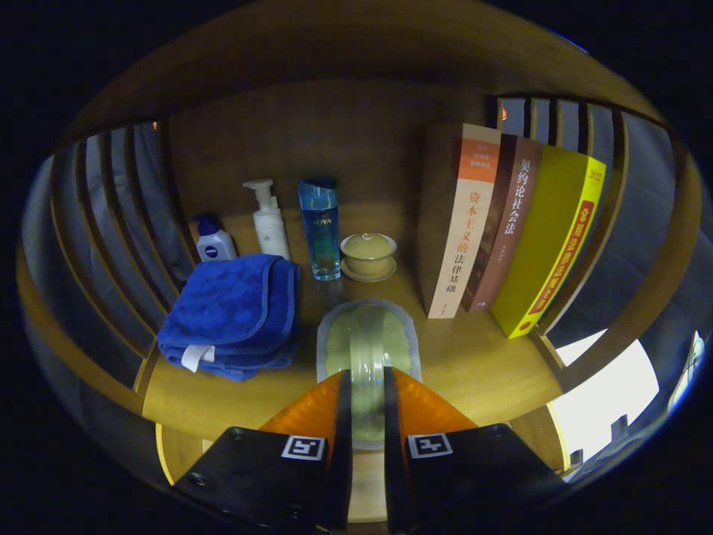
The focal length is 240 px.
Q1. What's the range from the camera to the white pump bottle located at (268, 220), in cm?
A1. Roughly 33.4 cm.

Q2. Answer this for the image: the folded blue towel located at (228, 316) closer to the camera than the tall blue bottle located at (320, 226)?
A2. Yes.

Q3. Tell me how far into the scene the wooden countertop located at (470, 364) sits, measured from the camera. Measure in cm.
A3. Approximately 24.2 cm.

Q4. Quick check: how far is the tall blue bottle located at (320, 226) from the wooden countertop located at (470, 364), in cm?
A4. roughly 28.1 cm

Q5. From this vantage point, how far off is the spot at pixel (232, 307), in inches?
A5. It's 9.4 in away.

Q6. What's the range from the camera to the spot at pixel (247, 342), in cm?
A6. The depth is 22.6 cm.

